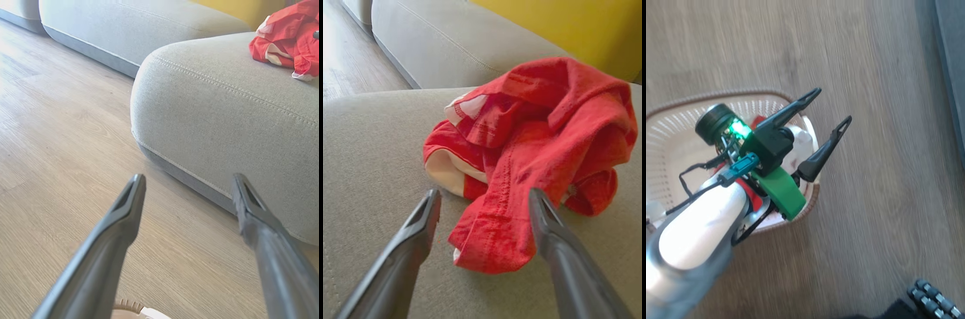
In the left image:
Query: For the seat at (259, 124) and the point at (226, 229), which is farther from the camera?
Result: The point at (226, 229).
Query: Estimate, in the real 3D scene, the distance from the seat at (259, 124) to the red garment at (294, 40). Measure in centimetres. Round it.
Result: 20 centimetres.
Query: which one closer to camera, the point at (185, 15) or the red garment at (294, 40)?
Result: The red garment at (294, 40).
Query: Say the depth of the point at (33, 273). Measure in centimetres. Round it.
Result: 45 centimetres.
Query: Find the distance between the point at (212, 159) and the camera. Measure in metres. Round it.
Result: 0.45 metres.
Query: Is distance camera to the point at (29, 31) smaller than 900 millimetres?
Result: No.
